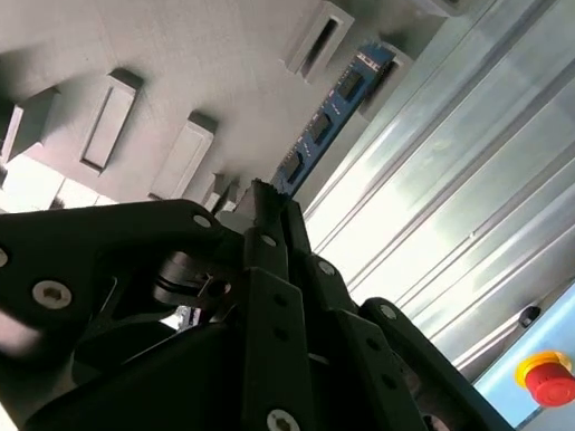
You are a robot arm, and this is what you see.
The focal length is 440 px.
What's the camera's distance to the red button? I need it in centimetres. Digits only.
28.4
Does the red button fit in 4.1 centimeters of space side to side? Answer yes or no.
Yes.
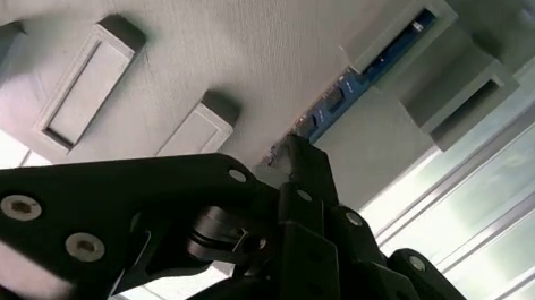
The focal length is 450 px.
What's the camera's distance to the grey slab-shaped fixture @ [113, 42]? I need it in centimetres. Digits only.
16.6
